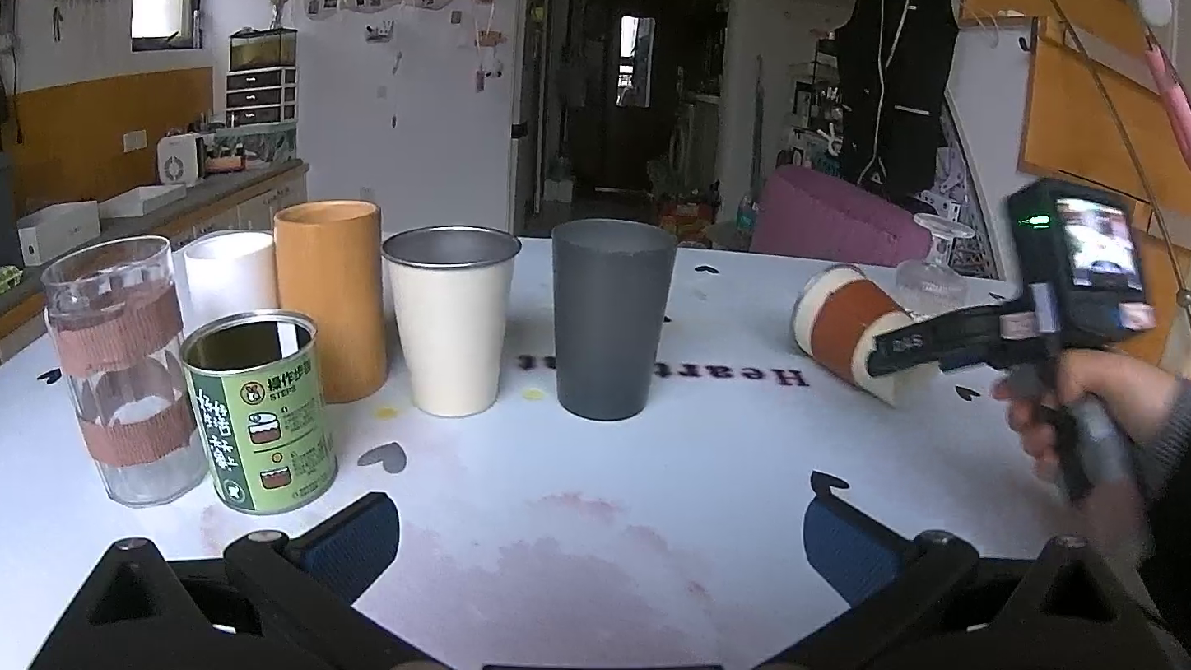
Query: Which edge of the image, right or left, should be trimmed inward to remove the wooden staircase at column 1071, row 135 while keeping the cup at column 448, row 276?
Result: Right.
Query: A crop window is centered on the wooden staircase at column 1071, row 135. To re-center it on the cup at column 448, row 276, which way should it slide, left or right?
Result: Left.
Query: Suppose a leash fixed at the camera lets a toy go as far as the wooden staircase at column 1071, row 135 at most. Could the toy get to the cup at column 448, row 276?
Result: Yes.
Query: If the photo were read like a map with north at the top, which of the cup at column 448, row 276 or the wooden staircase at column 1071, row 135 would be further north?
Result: The wooden staircase.
